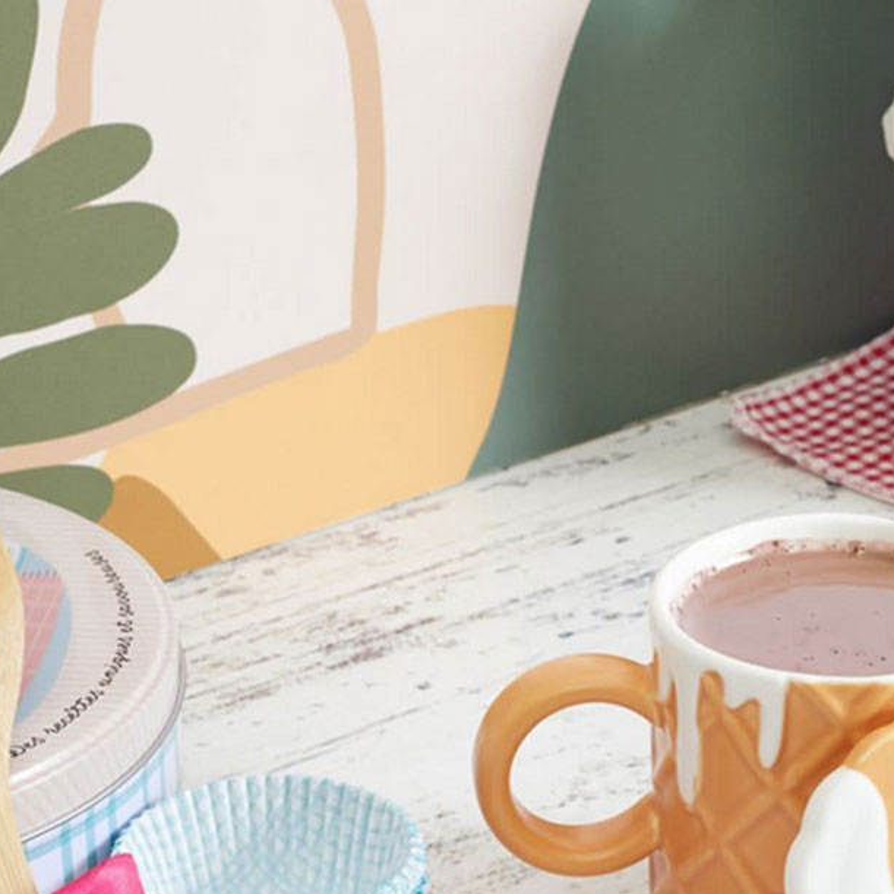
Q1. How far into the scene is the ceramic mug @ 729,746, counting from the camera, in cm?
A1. 83.2cm

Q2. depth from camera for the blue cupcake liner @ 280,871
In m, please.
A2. 0.868m

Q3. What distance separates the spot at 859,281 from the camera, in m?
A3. 1.213m

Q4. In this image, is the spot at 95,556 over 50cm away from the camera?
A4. yes

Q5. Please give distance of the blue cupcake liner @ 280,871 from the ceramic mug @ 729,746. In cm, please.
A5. 11.7cm

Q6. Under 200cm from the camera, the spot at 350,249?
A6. yes

